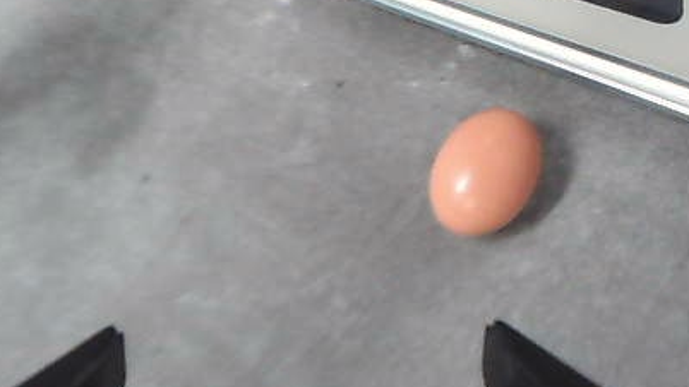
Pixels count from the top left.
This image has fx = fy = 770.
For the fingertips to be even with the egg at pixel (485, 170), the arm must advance 0.193 meters.
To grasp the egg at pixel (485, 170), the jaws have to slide right.
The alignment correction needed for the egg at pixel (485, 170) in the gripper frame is 0.075 meters to the right and 0.046 meters down.
